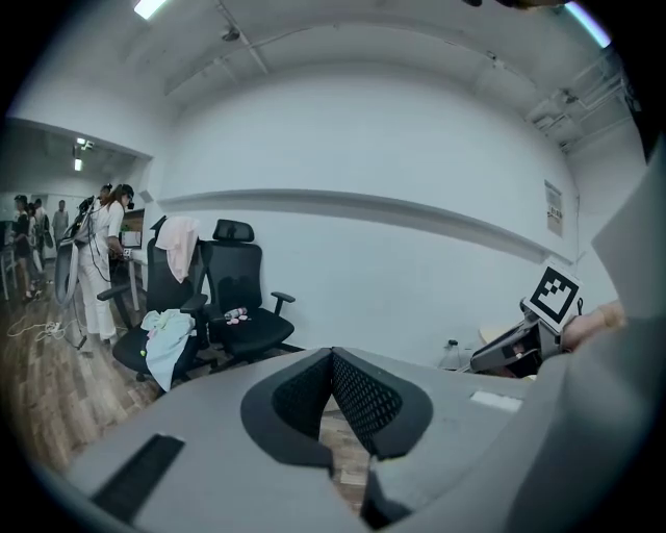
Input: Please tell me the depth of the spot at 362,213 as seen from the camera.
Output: Somewhere near 120.2 cm.
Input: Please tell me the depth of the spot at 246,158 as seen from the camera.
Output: Somewhere near 115.8 cm.
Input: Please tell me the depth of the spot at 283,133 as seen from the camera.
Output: Somewhere near 108.0 cm.
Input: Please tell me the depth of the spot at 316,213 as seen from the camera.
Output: Somewhere near 125.8 cm.
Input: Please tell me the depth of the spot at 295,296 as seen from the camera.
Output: Somewhere near 137.1 cm.
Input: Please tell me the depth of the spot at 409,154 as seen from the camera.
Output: Somewhere near 95.9 cm.
